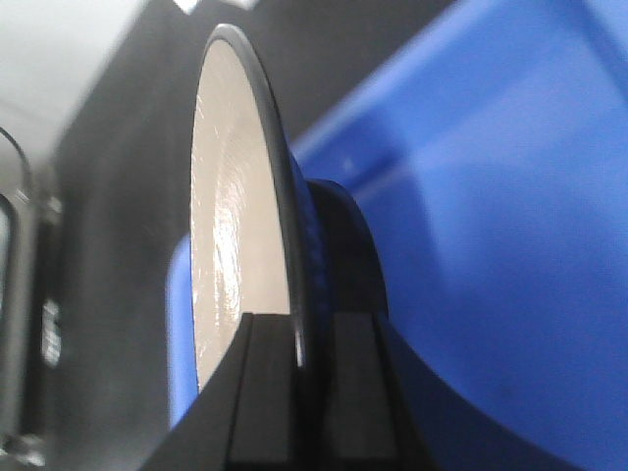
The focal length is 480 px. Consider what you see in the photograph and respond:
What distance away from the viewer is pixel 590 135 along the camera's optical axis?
0.21 meters

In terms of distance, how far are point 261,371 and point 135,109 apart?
24.48 inches

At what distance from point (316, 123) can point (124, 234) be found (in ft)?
1.11

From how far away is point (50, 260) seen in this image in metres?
0.71

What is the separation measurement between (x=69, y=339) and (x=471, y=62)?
2.087 feet

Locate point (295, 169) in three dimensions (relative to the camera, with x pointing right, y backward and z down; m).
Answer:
(-0.004, -0.119, -0.012)

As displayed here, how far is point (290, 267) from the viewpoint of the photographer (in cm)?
11.0

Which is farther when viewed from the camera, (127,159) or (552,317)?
(127,159)

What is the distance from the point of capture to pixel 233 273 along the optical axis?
0.745 ft

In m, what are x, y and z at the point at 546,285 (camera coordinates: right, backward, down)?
(0.100, -0.213, 0.028)

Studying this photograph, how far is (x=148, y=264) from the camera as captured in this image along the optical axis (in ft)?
1.74

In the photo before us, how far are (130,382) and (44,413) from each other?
0.665 feet

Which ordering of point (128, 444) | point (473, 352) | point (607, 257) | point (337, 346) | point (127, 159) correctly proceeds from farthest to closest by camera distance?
1. point (127, 159)
2. point (128, 444)
3. point (473, 352)
4. point (607, 257)
5. point (337, 346)

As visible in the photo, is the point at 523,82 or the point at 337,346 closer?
the point at 337,346

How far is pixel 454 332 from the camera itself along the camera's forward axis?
242 millimetres

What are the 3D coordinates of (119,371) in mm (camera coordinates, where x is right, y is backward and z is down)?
(-209, -532, 163)

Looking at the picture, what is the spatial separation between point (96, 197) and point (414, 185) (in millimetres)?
552

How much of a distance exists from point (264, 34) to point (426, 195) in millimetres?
249

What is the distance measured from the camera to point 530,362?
212 millimetres

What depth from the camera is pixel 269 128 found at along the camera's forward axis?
0.435 ft

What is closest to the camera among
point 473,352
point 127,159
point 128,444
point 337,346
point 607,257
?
point 337,346

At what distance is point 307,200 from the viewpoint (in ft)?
0.39

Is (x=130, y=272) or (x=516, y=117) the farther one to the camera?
(x=130, y=272)
